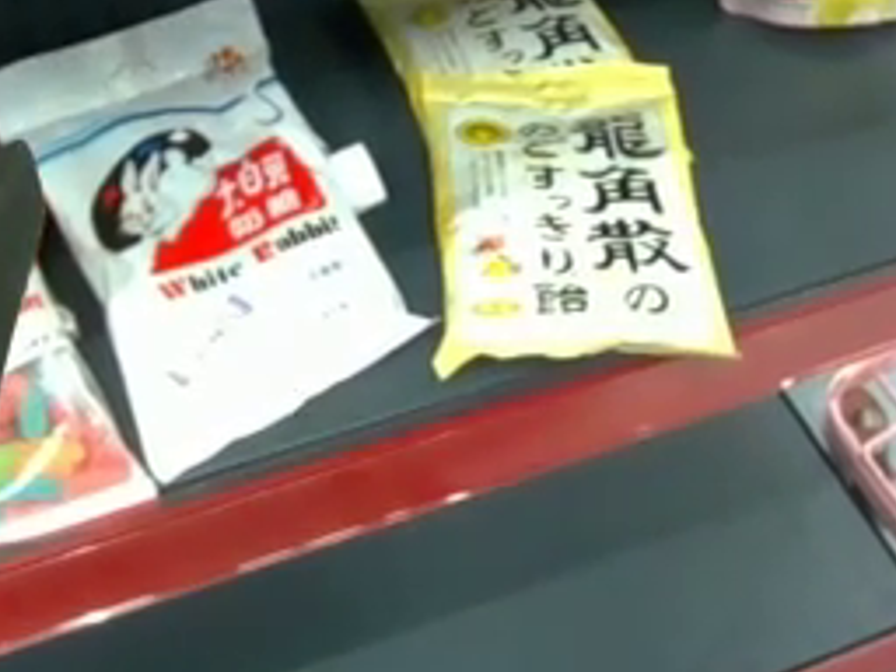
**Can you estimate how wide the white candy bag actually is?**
Approximately 12.3 centimeters

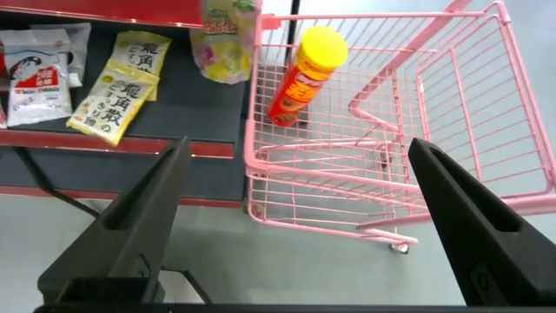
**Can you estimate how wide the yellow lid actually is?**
Approximately 6.9 centimeters

